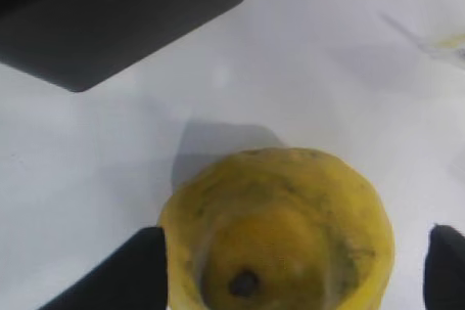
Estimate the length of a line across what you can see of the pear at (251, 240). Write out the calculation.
True span ≈ 7.0 cm
Endpoints: (165, 204), (383, 295)
Apparent span = √((383 − 165)² + (295 − 204)²) = 236 px
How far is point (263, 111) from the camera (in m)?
0.192
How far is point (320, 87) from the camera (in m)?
0.197
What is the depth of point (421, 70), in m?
0.206
